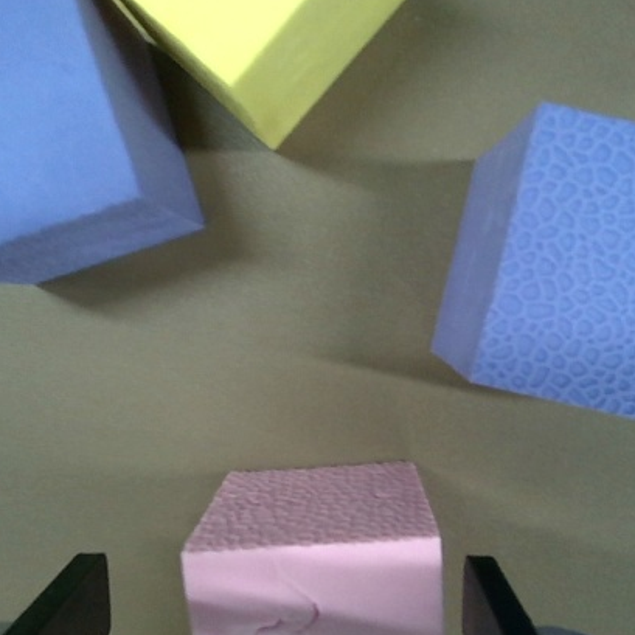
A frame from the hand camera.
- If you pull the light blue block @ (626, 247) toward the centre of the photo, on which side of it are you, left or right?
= left
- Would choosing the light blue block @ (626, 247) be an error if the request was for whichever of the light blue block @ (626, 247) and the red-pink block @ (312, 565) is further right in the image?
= no
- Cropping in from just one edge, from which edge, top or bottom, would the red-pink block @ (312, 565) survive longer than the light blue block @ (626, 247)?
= top
